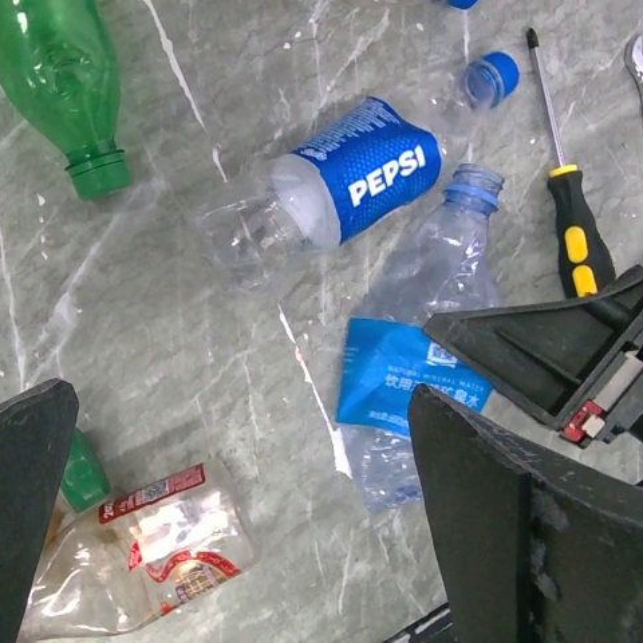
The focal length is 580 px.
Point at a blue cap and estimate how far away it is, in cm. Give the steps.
Location: (492, 77)
Opposite edges: (480, 57), (502, 98)
Apparent size = sqrt((502 - 480)**2 + (98 - 57)**2) = 47 px
True size ~ 2.9 cm
Depth = focal length * true size / apparent size = 580 * 2.9 / 47 = 35.8 cm
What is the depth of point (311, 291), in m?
0.349
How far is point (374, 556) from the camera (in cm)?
35.5
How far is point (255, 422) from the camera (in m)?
0.339
